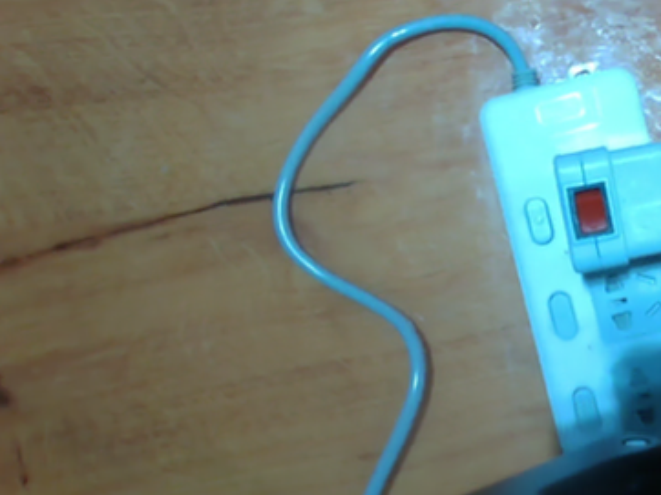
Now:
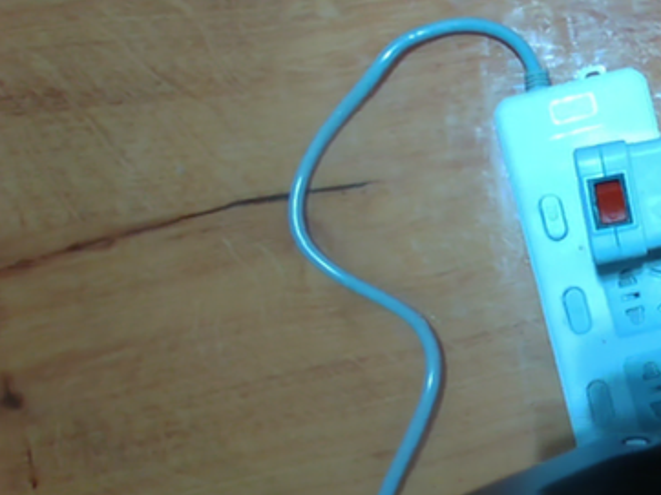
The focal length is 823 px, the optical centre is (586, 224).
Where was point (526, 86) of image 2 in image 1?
[513, 86]
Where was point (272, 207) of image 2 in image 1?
[257, 207]
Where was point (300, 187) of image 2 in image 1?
[284, 190]
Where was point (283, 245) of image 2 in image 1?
[269, 246]
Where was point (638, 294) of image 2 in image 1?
[625, 300]
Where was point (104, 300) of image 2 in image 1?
[91, 300]
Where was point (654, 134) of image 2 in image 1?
[642, 137]
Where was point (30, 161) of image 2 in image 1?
[16, 160]
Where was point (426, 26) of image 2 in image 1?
[410, 23]
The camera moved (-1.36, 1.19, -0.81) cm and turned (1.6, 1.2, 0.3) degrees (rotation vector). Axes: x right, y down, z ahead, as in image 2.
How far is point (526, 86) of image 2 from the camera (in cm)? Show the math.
In image 1: (513, 86)
Lens distortion: small
Corrected for the turn = (513, 86) rotated by (-1.6, -1.2, -0.3) degrees = (495, 110)
Disparity in x = 495 − 526 = -31 px
Pixels from centre = 495 − 586 = -91 px
Depth = (focal length × move right − pixels from centre × move ahead) ÷ disparity = (823 × (-1.36) − (-91) × (-0.81)) ÷ (-31) = (-1119.28 − 73.71) ÷ (-31) = -1192.99 ÷ (-31) = 38.5 cm
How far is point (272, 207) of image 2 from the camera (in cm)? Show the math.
In image 1: (257, 207)
Lens distortion: small
Corrected for the turn = (257, 207) rotated by (-1.6, -1.2, -0.3) degrees = (237, 232)
Disparity in x = 237 − 272 = -35 px
Pixels from centre = 237 − 586 = -349 px
Depth = (focal length × move right − pixels from centre × move ahead) ÷ disparity = (823 × (-1.36) − (-349) × (-0.81)) ÷ (-35) = (-1119.28 − 282.69) ÷ (-35) = -1401.97 ÷ (-35) = 40.1 cm
